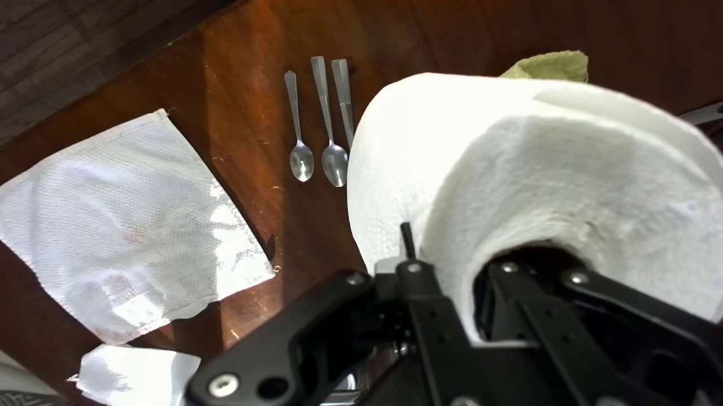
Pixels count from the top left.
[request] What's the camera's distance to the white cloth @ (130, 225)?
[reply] 54.0 centimetres
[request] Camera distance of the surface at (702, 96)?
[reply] 55.1 centimetres
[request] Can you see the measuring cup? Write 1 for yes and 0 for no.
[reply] 0
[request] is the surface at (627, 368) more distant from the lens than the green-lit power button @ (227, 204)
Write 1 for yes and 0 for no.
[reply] I can't answer that: there isn't a green-lit power button in the photo.
